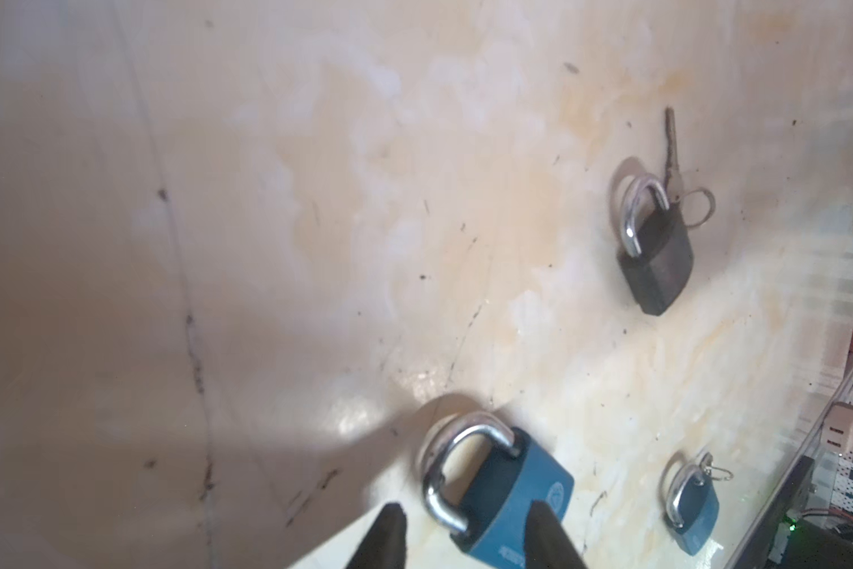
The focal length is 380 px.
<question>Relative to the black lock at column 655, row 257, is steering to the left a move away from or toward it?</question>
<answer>away from</answer>
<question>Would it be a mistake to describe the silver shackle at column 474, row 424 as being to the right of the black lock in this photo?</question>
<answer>yes</answer>
